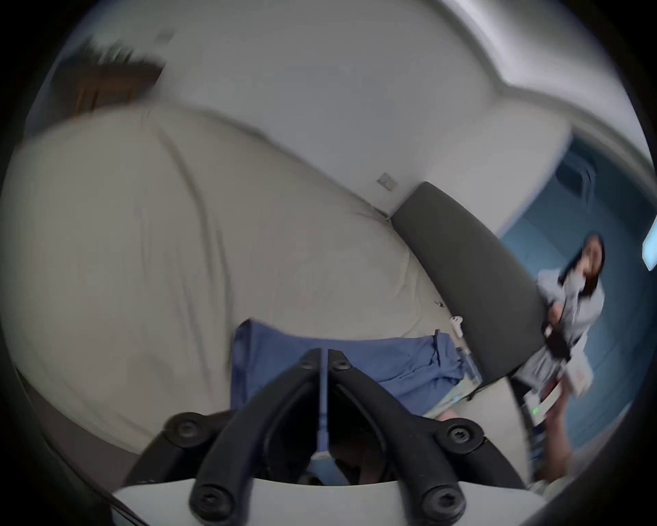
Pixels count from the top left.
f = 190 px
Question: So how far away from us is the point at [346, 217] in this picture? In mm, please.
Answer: Close to 857 mm.

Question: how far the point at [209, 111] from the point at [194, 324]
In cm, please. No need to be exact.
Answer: I get 144 cm.

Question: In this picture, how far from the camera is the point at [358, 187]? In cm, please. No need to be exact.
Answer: It's 149 cm away.

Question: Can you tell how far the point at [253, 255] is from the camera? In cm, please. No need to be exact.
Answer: Around 33 cm.

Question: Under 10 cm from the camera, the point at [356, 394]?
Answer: yep

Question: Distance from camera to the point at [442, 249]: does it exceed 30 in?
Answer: yep

